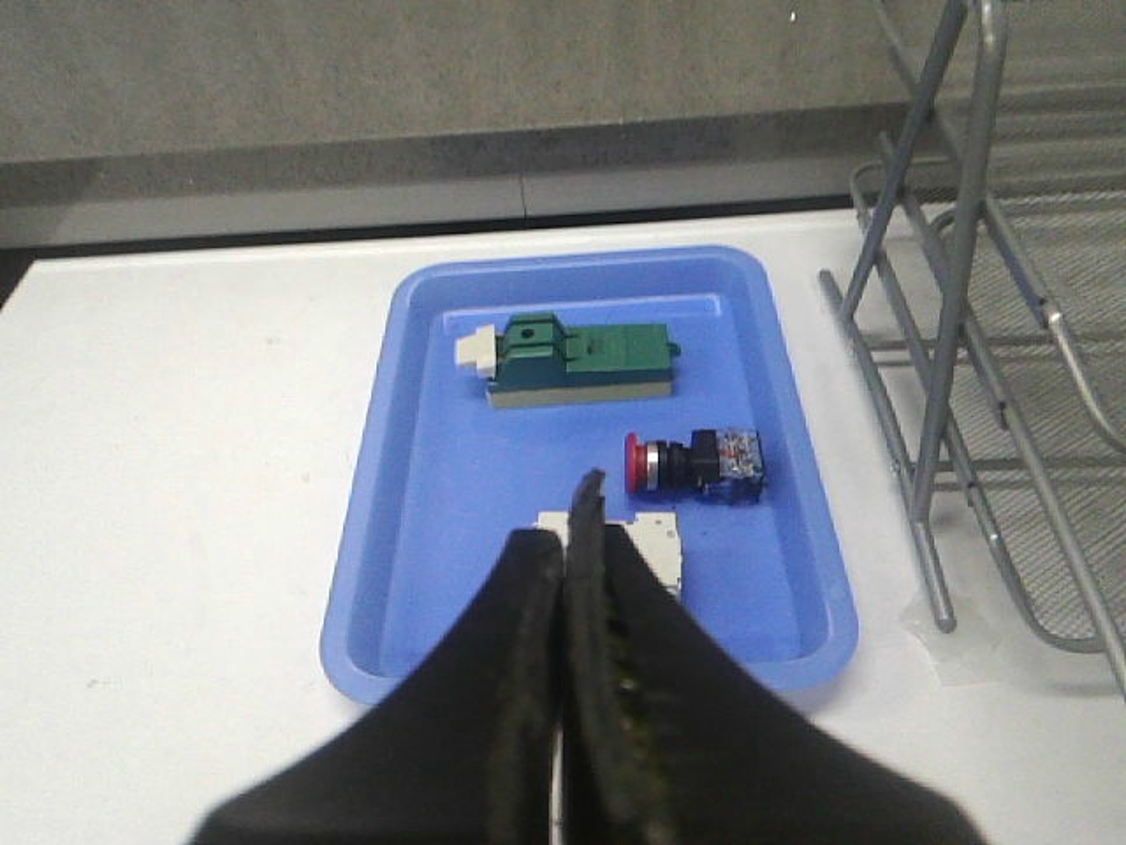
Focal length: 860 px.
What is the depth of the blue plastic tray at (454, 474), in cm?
48.5
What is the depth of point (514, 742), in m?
0.070
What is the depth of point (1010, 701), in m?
0.414
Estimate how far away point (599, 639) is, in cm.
8.7
